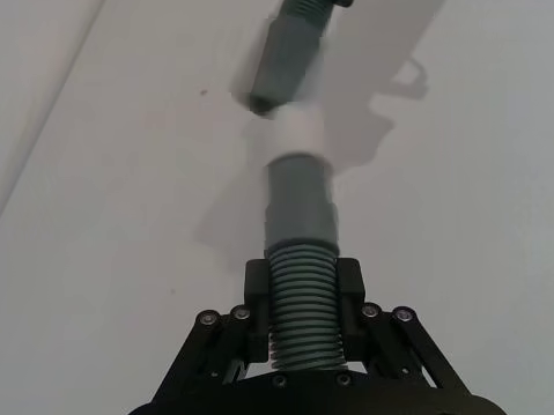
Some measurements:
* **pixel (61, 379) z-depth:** 28.8 centimetres
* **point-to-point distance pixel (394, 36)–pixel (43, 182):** 30.4 centimetres
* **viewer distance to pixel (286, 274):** 15.8 centimetres
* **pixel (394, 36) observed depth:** 33.7 centimetres
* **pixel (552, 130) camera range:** 26.3 centimetres
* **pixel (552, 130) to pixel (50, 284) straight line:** 34.7 centimetres
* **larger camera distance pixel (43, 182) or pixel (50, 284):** pixel (43, 182)
